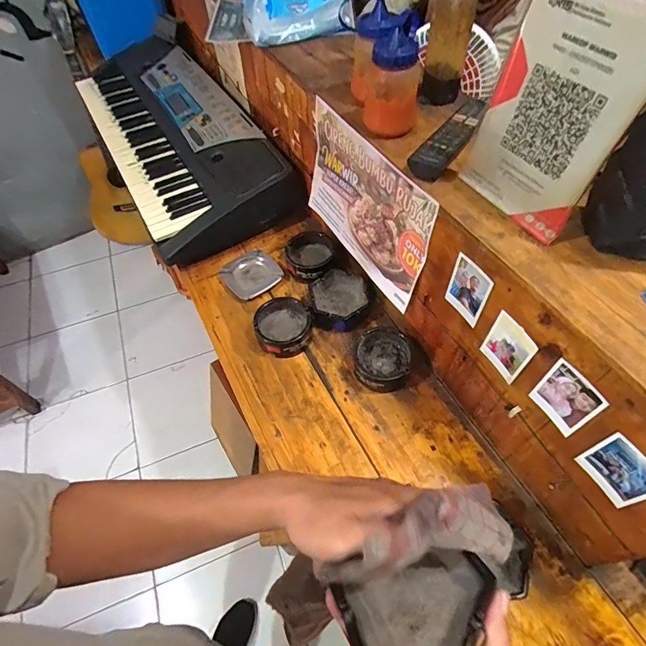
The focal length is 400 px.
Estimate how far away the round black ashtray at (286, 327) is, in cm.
73.3
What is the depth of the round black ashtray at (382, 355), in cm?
68.9
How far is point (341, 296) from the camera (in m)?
0.748
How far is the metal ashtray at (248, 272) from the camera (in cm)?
83.4
